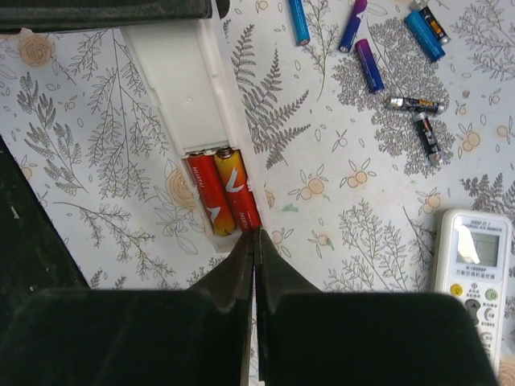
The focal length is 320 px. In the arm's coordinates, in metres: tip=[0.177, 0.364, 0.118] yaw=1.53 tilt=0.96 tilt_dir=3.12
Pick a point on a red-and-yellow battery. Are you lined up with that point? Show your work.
Red-and-yellow battery: pixel (228, 158)
Spot straight below the gripper: (259, 231)
Error right in the picture ~ -0.008 m
Error up in the picture ~ 0.030 m
Picture right, in the arm's axes = (cos(yaw), sin(yaw)) = (cos(1.53), sin(1.53)) = (0.041, 0.999)
Picture up, in the arm's axes = (-sin(yaw), cos(yaw)) = (-0.999, 0.041)
Move = error right * picture right + error up * picture up = -0.008 * (0.041, 0.999) + 0.030 * (-0.999, 0.041) = (-0.030, -0.007) m
New position = tip + move = (0.177, 0.364) + (-0.030, -0.007) = (0.147, 0.357) m
Distance to move = sqrt((-0.030)**2 + (-0.007)**2) = 0.031 m
Lined up (within 0.02 m)? 0.031 >= 0.02, so no
